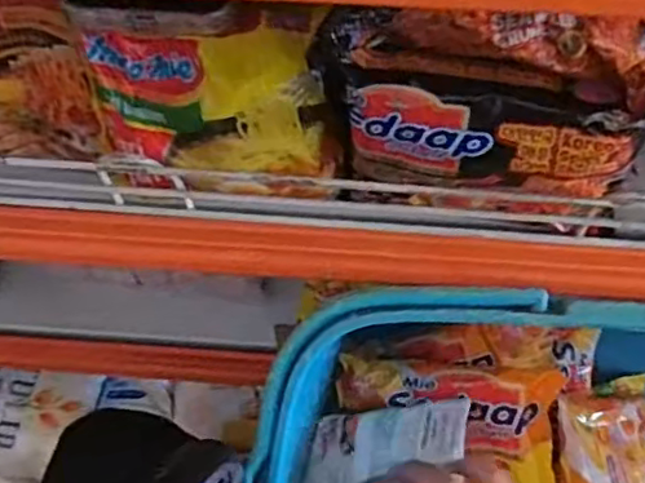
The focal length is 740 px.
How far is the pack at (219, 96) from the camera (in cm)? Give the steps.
Edges: (66, 10), (326, 10)
Actual span ≈ 11.7 cm
Span in pixels = 326 - 66 = 260 px
Distance = focal length * actual span / span in pixels = 740 * 11.7 / 260 = 33.3 cm
